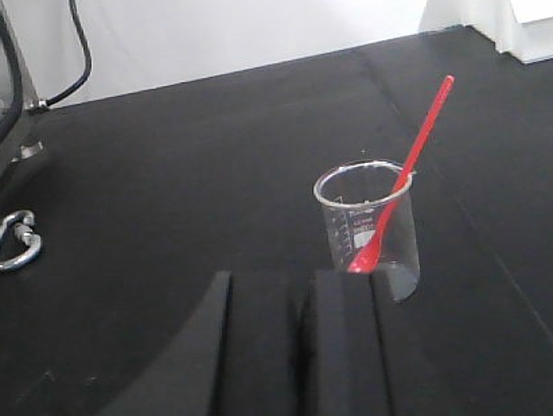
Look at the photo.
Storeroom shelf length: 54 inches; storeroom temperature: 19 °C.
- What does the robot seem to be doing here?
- It may be about to pick up or stir with the red utensil in the clear cup, though the photo alone doesn't make the task certain.
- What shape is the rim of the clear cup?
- The rim of the cup is round.
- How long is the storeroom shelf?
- 54 inches
- How far does the camera sit from the red spoon at 425,129? Tell me briefly.
- Roughly 0.393 m from the viewpoint.
- What is the direct line distance between the spot at 195,113 and the spot at 211,409? Tell me briefly.
- Roughly 0.715 m.
- Is the spot at 195,113 nearer the camera than the spot at 326,295 is?
- no
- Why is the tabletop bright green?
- It isn't green; it's black.
